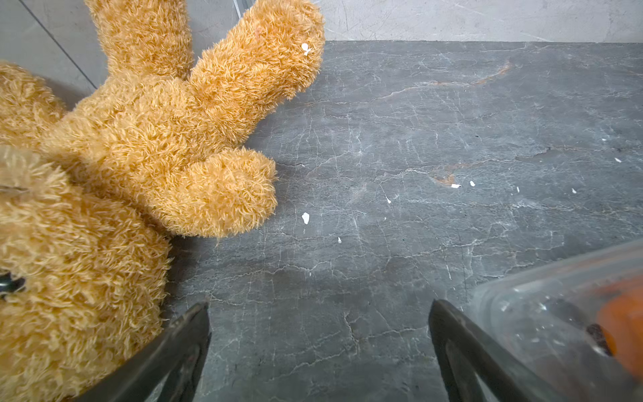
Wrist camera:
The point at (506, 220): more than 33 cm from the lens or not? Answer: No.
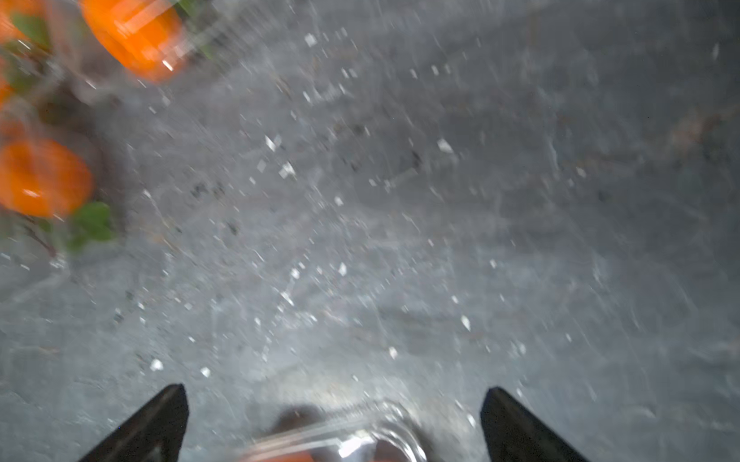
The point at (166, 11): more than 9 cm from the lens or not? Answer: Yes.
